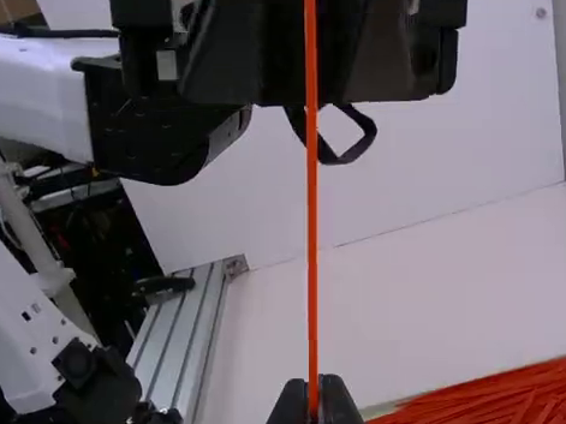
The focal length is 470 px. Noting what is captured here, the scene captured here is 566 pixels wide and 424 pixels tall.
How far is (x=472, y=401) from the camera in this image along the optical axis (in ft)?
1.509

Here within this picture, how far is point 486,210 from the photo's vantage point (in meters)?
0.824

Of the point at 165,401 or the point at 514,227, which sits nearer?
the point at 165,401

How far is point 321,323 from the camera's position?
670mm

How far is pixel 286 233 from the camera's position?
2.836 feet

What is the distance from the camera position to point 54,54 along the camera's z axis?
0.247 meters

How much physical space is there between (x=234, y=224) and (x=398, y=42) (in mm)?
751

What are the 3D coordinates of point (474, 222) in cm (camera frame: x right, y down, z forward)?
(33.3, 1.9, 80.0)

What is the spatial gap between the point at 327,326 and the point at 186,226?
1.107ft

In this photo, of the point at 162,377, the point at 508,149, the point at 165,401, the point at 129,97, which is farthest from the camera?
the point at 508,149

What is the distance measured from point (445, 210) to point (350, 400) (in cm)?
82.2

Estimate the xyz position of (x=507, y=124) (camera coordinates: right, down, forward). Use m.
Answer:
(0.390, -0.152, 0.796)

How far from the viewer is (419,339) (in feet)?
1.895

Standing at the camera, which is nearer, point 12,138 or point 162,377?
point 12,138

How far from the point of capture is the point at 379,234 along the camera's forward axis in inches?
34.06

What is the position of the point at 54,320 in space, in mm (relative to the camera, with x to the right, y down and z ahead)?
(-183, 87, 387)

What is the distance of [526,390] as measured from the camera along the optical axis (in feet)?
1.470

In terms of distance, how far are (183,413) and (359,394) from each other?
0.205 m

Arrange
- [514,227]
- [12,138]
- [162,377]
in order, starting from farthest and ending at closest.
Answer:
[514,227], [162,377], [12,138]

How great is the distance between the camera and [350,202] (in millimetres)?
843

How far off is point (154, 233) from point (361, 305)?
0.406 metres

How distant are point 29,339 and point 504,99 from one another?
762mm

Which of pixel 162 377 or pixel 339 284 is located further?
pixel 339 284
